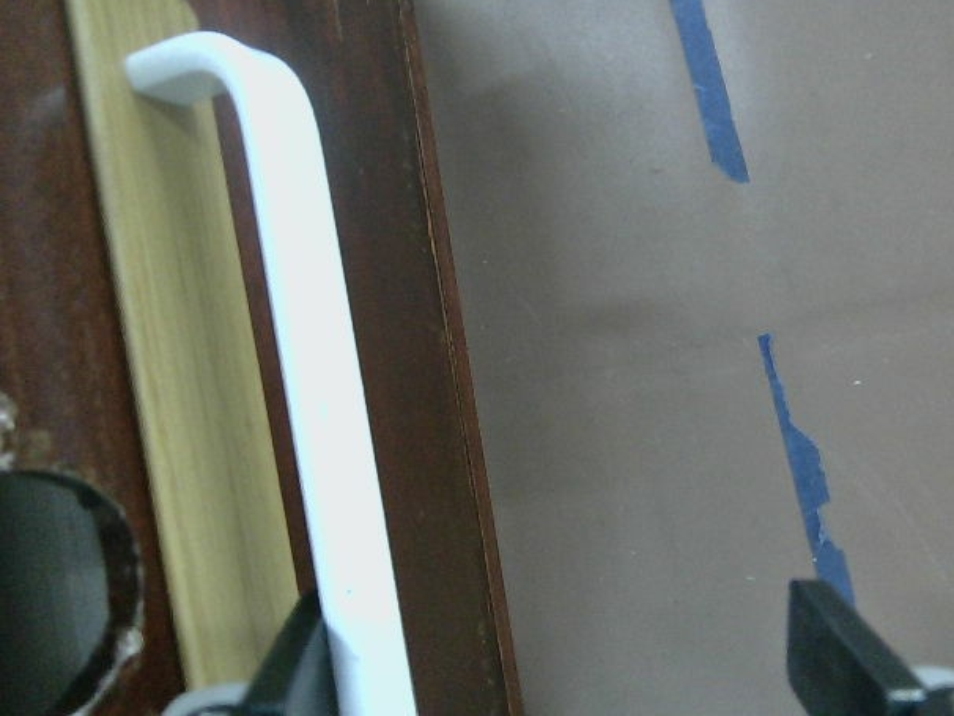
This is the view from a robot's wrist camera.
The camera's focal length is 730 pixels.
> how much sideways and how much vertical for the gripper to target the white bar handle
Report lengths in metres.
left: 0.072 m, then up: 0.113 m
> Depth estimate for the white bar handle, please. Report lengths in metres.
0.140 m
